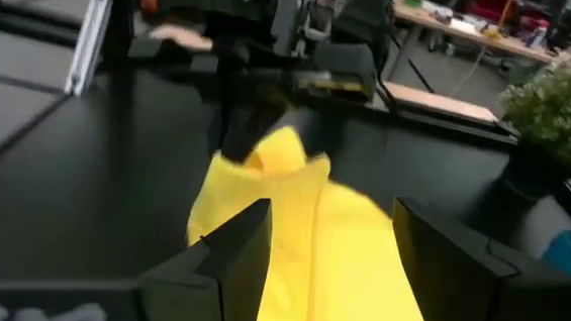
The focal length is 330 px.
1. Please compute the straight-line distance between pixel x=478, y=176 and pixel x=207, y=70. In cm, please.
43.9 cm.
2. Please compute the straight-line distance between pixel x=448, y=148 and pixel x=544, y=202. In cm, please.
15.5 cm.
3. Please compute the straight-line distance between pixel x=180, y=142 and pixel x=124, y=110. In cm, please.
8.8 cm.
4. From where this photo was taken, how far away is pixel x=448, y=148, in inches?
20.6 in.
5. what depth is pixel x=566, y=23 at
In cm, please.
204.7 cm.
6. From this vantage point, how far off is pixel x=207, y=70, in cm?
22.2 cm.
